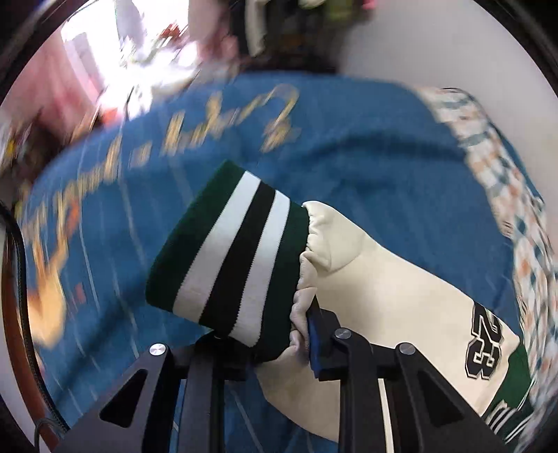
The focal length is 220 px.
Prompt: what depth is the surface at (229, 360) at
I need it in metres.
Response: About 0.064 m.

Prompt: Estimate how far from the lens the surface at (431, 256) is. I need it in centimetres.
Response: About 20.4 cm.

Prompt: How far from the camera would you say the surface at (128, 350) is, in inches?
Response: About 5.1 in.

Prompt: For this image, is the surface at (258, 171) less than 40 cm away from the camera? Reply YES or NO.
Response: YES.

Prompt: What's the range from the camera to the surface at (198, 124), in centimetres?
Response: About 21.4 cm.

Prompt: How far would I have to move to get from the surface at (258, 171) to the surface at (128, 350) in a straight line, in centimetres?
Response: About 21.0 cm.

